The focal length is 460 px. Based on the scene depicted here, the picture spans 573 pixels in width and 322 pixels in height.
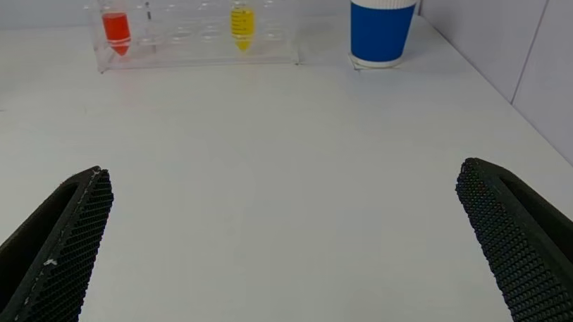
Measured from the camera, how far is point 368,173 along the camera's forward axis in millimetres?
369

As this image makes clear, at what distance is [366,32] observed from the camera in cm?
51.7

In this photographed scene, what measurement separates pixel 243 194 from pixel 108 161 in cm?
12.6

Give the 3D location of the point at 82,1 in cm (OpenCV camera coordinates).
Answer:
(-29.4, -23.1, 65.6)

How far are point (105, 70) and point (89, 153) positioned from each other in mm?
183

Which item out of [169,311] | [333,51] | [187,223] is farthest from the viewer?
[333,51]

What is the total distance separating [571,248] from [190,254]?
23.4 cm

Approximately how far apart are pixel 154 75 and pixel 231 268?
0.317 m

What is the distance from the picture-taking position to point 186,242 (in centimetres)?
30.1

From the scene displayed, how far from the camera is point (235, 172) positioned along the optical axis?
1.207ft

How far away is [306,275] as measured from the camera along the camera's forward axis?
279 mm

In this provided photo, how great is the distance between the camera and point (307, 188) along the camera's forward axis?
0.351 m

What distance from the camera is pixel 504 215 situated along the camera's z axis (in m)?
0.105

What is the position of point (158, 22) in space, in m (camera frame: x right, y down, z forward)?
(-0.181, -0.194, 0.646)

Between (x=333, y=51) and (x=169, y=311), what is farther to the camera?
(x=333, y=51)

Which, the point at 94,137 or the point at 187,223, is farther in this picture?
the point at 94,137

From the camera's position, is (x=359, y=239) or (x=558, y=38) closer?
(x=359, y=239)

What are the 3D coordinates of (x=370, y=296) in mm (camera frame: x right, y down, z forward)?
(48, 79, 266)

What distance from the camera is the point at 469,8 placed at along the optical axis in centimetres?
56.0

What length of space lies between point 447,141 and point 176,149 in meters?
0.234

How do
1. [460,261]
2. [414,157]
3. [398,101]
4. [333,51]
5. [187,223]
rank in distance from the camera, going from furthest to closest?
[333,51], [398,101], [414,157], [187,223], [460,261]

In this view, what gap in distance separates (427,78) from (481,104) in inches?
2.80

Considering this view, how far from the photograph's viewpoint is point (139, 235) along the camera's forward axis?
30.4cm
